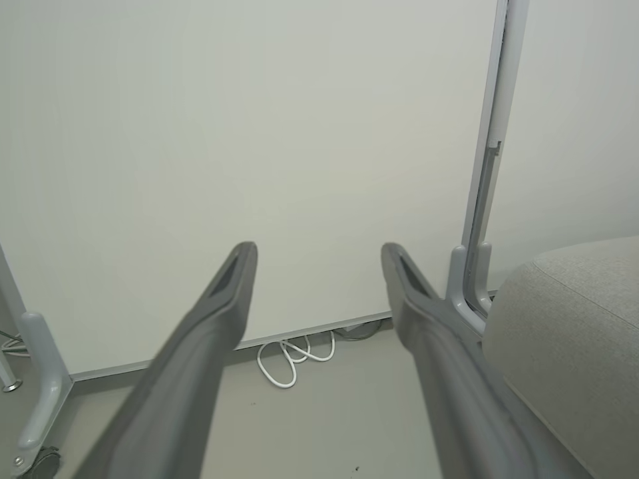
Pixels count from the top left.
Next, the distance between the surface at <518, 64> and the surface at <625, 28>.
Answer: approximately 31.2 centimetres
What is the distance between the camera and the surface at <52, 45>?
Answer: approximately 47.1 centimetres
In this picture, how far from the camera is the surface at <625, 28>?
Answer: approximately 68.6 centimetres
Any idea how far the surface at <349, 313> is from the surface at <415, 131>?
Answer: approximately 46.1 centimetres
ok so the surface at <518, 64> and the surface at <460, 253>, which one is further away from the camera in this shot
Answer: the surface at <460, 253>
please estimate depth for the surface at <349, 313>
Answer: approximately 82.6 centimetres
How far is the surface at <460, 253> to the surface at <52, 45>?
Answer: approximately 91.4 centimetres
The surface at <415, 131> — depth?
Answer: approximately 67.2 centimetres
